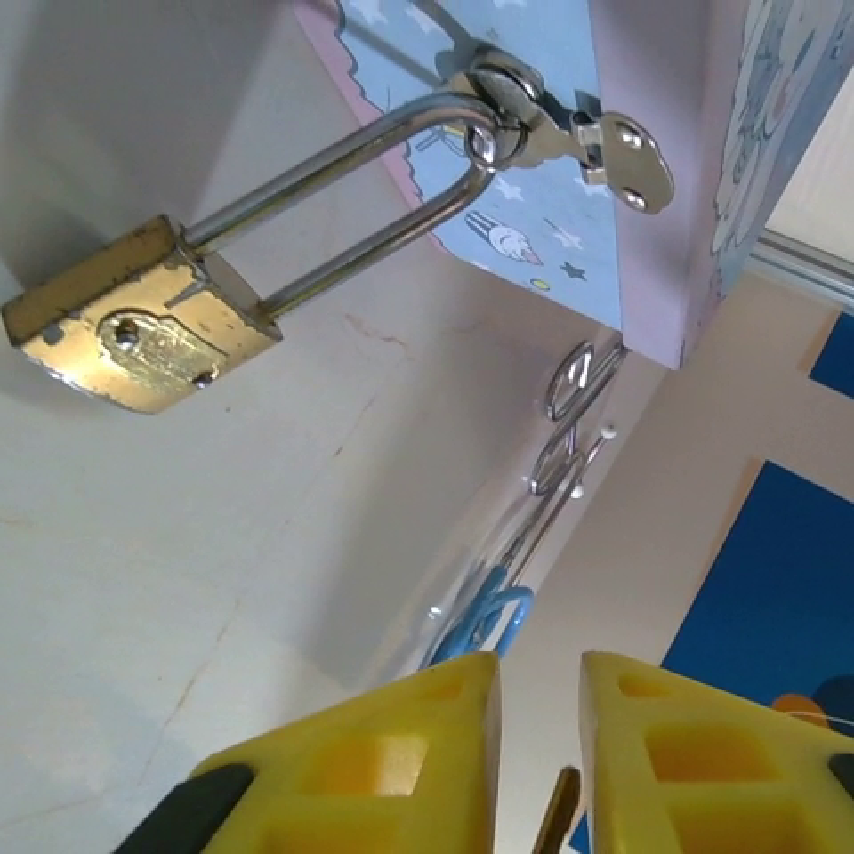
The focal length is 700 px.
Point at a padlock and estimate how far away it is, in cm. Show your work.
Pixel: (153, 319)
Opposite edges: (54, 374), (498, 118)
Apparent span = sqrt((498 - 54)^2 + (374 - 118)^2) = 513 px
Actual span: about 7.2 cm
Depth = focal length * actual span / apparent span = 700 * 7.2 / 513 = 9.8 cm
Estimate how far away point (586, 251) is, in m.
0.140
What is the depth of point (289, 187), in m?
0.095
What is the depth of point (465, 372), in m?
0.250
